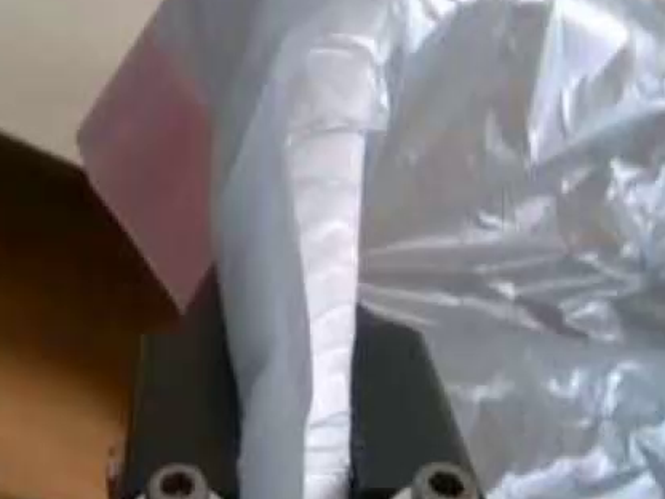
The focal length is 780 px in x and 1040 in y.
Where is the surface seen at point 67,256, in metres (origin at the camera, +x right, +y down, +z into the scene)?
(-0.207, 0.004, 0.589)

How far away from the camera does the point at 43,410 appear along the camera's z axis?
1.676 feet

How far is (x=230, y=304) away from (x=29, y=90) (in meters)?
0.220

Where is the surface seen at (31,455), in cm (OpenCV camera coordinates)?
(-19.8, 10.2, 48.8)

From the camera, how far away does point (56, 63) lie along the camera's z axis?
298 millimetres

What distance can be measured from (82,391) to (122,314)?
0.071 m

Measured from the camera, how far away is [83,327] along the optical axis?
0.565m

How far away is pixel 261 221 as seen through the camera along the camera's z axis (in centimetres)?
11.8

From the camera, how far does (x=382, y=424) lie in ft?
0.351

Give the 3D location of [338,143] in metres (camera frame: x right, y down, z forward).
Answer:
(0.000, -0.012, 0.122)

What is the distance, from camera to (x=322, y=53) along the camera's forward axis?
5.04 inches

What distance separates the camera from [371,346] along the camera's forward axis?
121 mm

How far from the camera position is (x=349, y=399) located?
0.110 metres

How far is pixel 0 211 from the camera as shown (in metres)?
0.570
